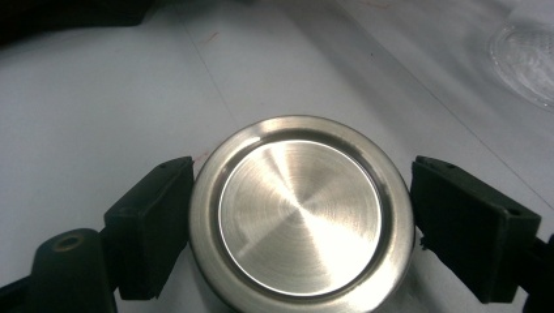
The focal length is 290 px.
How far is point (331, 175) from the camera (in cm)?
8.4
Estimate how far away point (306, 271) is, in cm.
7.2
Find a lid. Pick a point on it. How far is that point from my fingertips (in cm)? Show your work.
Where the fingertips would meet: at (299, 172), depth: about 11.2 cm
Lid: at (302, 222), depth: about 7.8 cm
Ahead = object depth - fingertip depth = 7.8 - 11.2 = -3.4 cm
Right of the fingertips: about -0.2 cm
Down from the fingertips: about 1.2 cm
Distance = sqrt(ahead^2 + right^2 + down^2) = sqrt((-3.4)^2 + (-0.2)^2 + 1.2^2) = 3.6 cm
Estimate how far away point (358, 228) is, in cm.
7.6
